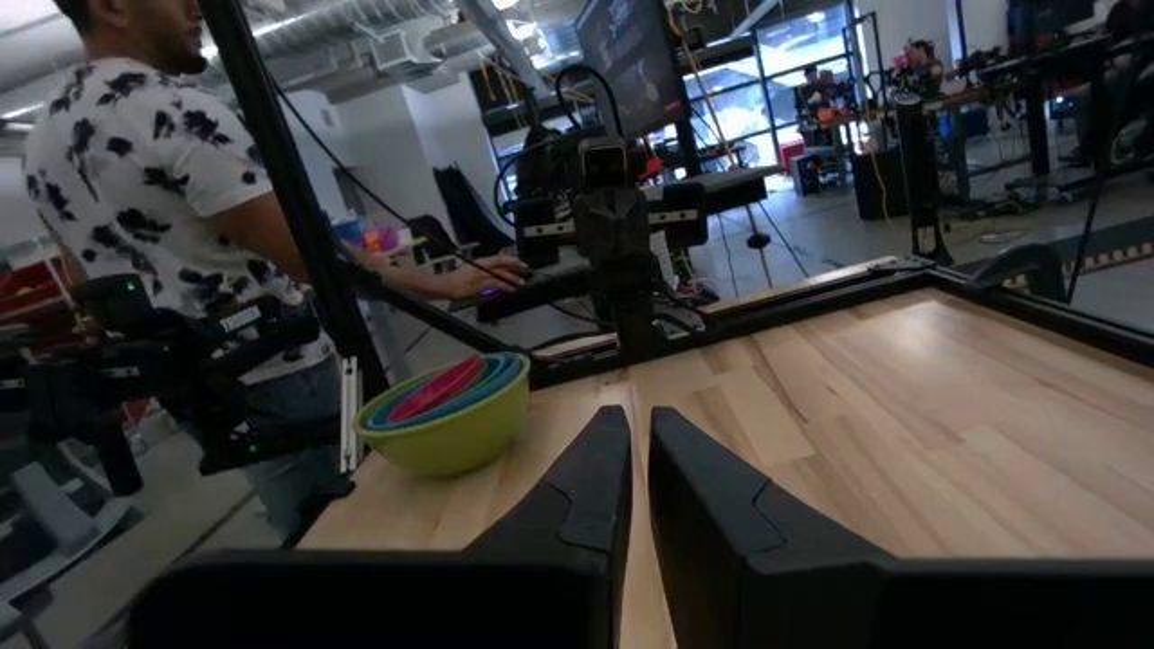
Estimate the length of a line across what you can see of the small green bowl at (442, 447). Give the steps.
True span ≈ 16.1 cm
Edges: (363, 439), (528, 408)
Span in the image = √((528 - 363)² + (439 - 408)²) = 168 px
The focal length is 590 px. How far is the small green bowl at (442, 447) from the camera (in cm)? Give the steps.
Depth = focal length × true span / span in the image = 590 × 16.1 / 168 = 56.5 cm
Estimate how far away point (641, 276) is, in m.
0.724
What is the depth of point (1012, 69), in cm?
348.7
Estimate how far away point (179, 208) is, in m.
0.816
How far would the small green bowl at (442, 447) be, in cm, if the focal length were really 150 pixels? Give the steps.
Depth = focal length × true span / span in the image = 150 × 16.1 / 168 = 14.4 cm
